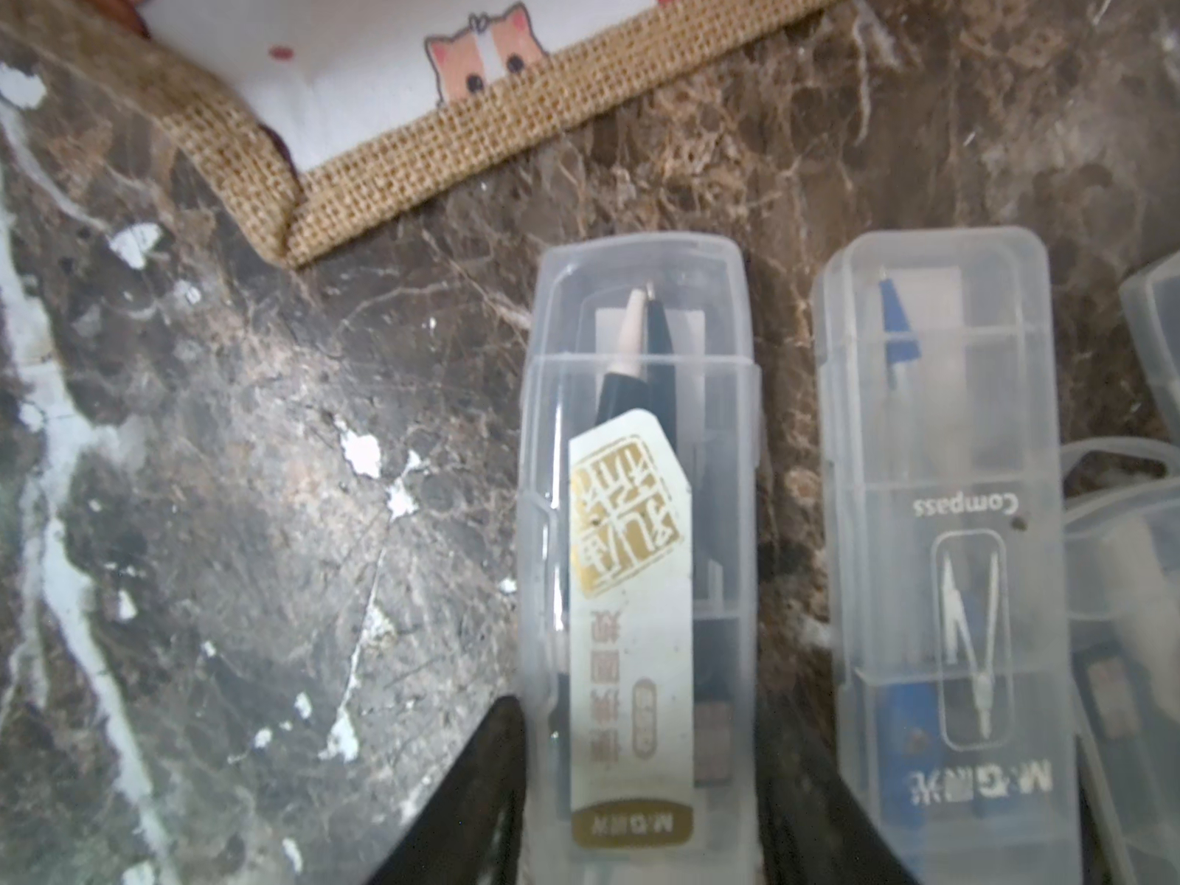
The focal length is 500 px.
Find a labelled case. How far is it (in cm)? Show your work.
Location: (934, 342)
Endpoints: (828, 565), (1062, 552)
Size in pixels = sqrt((1062 - 828)^2 + (565 - 552)^2) = 234 px
Real size ≈ 4.4 cm
Distance from the camera = focal length * real size / size in pixels = 500 * 4.4 / 234 = 9.4 cm
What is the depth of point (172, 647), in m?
0.105
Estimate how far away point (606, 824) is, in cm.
8.4
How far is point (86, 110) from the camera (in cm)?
10.5
